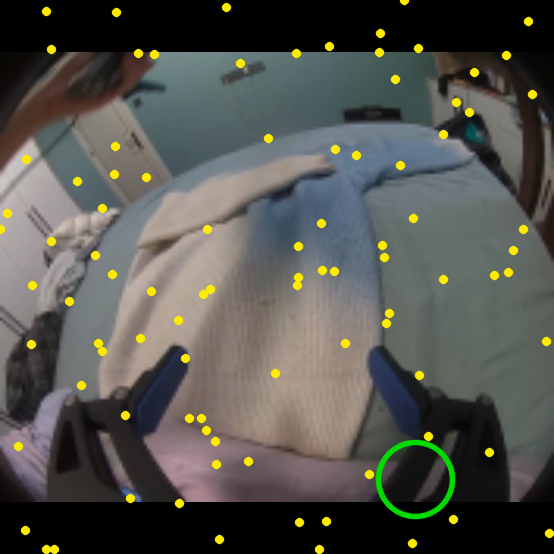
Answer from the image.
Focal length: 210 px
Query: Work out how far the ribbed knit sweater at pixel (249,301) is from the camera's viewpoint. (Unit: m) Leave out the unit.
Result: 0.241
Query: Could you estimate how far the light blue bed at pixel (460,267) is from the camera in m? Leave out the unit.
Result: 0.189
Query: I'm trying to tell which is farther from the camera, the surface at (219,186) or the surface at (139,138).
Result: surface at (139,138)
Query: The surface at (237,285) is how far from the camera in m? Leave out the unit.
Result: 0.255
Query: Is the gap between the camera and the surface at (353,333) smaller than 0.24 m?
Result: Yes
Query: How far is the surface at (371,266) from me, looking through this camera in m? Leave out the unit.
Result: 0.221
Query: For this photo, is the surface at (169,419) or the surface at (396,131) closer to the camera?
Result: surface at (169,419)
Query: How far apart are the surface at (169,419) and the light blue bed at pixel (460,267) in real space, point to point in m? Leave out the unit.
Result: 0.396
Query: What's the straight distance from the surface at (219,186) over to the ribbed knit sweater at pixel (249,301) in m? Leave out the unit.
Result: 0.390
